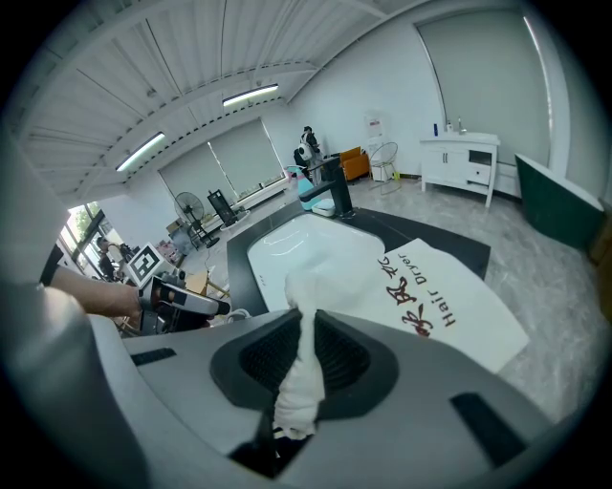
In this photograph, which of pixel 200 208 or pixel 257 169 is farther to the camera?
pixel 257 169

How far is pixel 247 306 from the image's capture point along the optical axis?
0.293 metres

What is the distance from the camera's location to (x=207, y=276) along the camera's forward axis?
3.708 ft

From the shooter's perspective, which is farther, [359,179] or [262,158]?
[262,158]

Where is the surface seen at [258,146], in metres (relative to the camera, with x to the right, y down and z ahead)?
(-1.535, -2.938, 3.868)

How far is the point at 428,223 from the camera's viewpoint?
126.4 cm

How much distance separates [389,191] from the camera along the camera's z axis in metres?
2.100

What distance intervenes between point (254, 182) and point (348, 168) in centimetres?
302.0

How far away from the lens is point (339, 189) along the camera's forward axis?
41.2 cm

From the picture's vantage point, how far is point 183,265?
2.954 m

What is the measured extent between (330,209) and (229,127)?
4785mm

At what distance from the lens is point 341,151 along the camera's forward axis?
3.252 metres

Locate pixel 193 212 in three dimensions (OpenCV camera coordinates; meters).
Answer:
(-2.662, -0.675, 2.808)

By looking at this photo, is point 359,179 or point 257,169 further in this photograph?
point 257,169

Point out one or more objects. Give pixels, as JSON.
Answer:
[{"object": "bag", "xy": [430, 297]}]

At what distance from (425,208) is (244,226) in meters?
2.643

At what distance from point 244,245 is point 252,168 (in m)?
4.453

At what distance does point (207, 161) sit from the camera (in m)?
3.364
